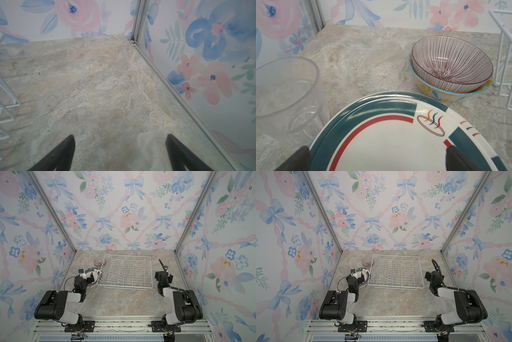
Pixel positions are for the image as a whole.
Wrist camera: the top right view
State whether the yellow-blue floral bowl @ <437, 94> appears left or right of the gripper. right
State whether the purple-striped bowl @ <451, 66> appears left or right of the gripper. right
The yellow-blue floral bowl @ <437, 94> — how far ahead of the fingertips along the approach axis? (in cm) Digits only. 10.2
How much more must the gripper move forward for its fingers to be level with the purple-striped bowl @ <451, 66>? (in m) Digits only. 0.174
